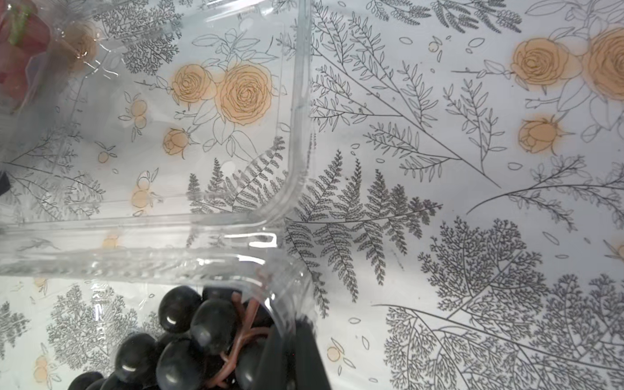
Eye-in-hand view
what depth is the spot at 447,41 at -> 18.5 cm.
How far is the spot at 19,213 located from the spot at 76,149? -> 6.4 cm.
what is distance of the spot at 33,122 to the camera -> 21.4 cm.
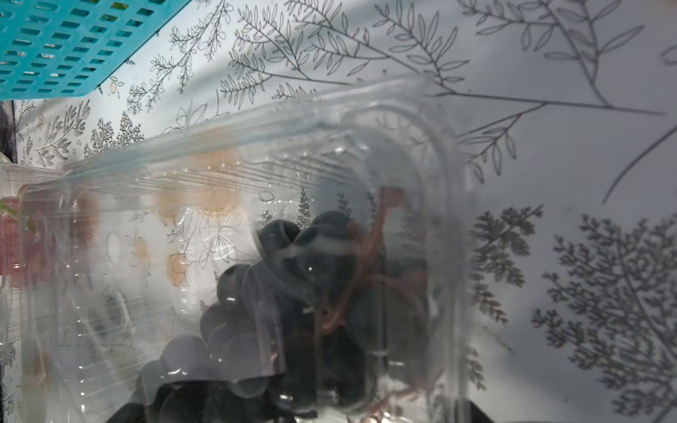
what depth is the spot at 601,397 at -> 10.4 cm.
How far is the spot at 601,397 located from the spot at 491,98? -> 8.3 cm.
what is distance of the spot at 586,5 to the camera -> 10.5 cm.
